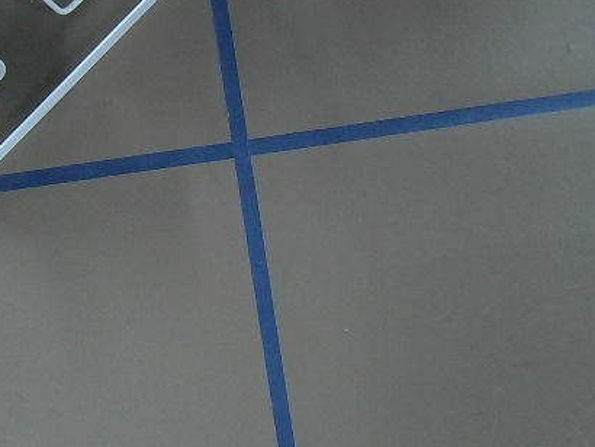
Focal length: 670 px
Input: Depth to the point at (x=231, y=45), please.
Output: 406 millimetres.
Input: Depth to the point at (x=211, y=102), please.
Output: 403 millimetres.
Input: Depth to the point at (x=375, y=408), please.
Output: 404 millimetres.
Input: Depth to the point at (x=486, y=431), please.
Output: 410 millimetres.
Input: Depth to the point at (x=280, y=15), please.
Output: 410 millimetres.
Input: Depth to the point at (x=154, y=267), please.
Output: 395 millimetres.
